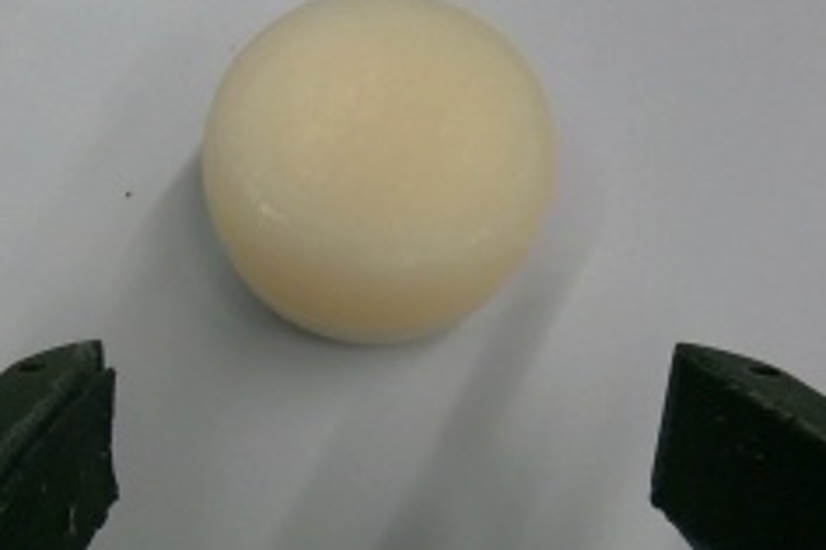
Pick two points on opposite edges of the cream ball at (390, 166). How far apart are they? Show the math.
True size ≈ 6.4 cm
Edge pixels: (201, 166), (554, 166)
Apparent size = 554 - 201 = 353 px
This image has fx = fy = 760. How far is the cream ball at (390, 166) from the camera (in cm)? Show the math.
Depth = focal length * true size / apparent size = 760 * 6.4 / 353 = 13.8 cm
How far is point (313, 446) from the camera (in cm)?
15.6
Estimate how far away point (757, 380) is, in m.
0.084
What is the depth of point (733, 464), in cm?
8.3
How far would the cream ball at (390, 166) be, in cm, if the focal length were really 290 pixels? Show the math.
Depth = focal length * true size / apparent size = 290 * 6.4 / 353 = 5.3 cm
